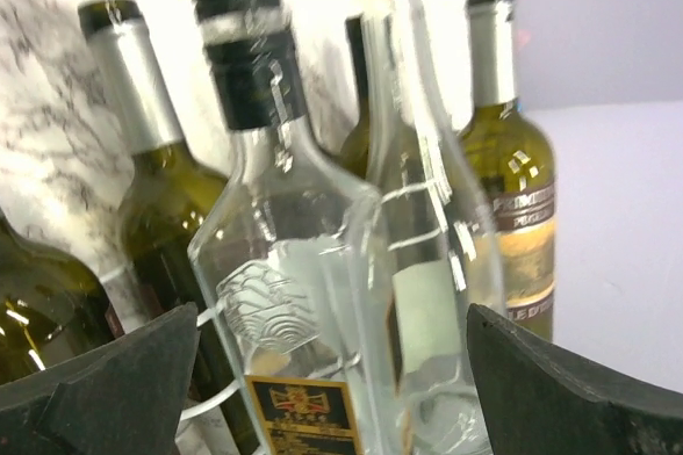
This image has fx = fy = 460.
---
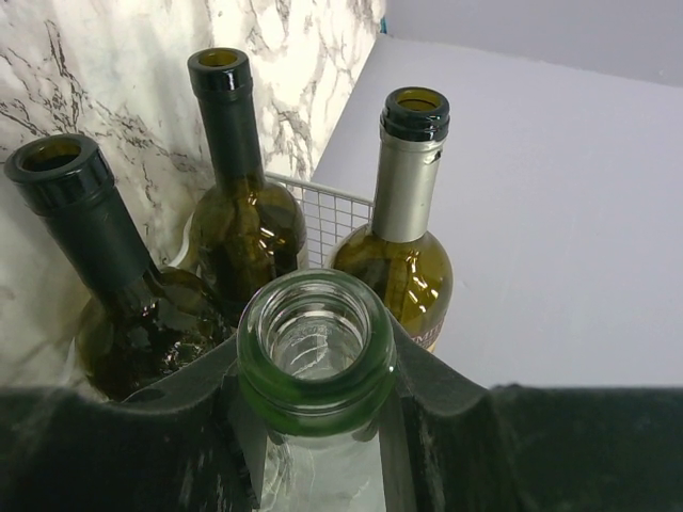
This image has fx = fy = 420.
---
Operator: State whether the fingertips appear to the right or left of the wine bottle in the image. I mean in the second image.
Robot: right
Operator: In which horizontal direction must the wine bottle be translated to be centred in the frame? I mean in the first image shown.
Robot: left
